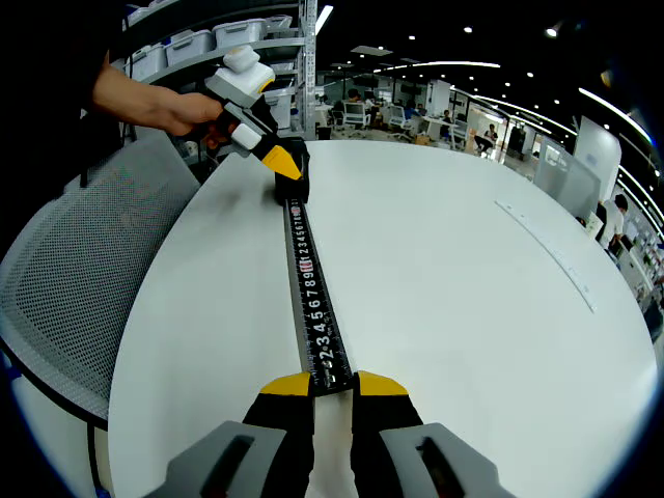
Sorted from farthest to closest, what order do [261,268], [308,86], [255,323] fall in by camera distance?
1. [308,86]
2. [261,268]
3. [255,323]

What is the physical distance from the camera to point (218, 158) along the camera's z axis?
3.218 ft

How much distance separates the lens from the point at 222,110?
0.18 m

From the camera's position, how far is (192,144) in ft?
3.00

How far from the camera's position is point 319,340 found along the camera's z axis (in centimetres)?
12.9

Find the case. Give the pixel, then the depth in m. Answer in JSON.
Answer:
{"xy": [294, 190], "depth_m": 0.267}

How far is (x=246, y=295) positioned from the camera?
0.17 m

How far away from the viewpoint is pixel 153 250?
23.1cm

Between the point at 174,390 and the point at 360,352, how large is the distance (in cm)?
14.1

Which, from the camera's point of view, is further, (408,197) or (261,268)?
(408,197)

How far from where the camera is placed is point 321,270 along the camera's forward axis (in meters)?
0.18

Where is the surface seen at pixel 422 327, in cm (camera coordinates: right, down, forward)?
(6.8, 5.0, 15.8)

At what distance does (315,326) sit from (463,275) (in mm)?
159

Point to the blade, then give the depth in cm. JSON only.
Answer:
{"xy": [308, 289], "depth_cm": 16.3}

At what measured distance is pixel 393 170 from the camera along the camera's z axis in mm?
396

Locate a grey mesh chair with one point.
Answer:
(61, 280)

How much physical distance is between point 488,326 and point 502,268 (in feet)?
0.33

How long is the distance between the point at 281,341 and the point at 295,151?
228 millimetres

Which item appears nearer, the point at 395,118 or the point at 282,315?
the point at 282,315

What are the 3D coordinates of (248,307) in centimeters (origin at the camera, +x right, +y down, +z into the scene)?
(-7.0, 3.5, 16.5)
